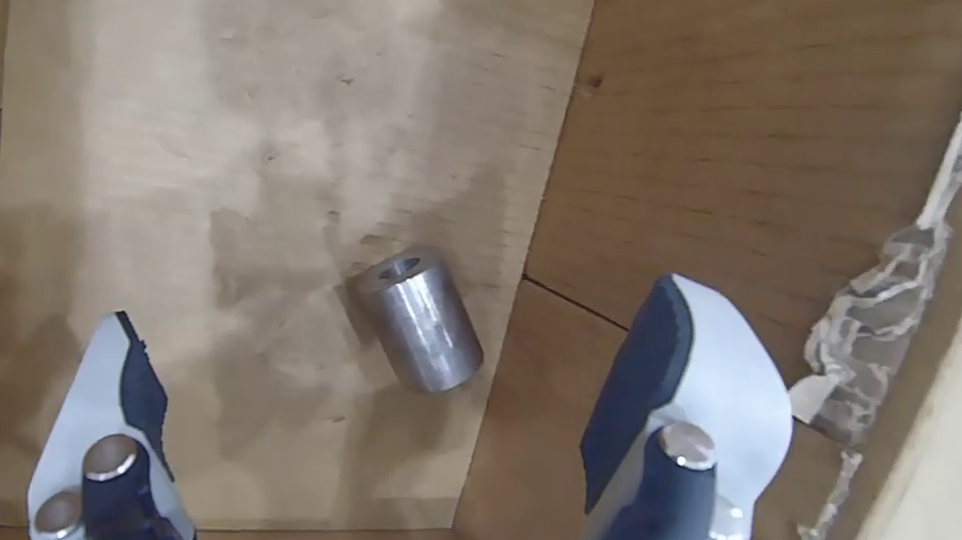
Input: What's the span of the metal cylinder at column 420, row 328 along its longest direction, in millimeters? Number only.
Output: 59
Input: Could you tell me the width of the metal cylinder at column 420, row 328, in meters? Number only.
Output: 0.037
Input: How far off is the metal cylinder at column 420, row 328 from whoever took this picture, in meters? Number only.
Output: 0.203
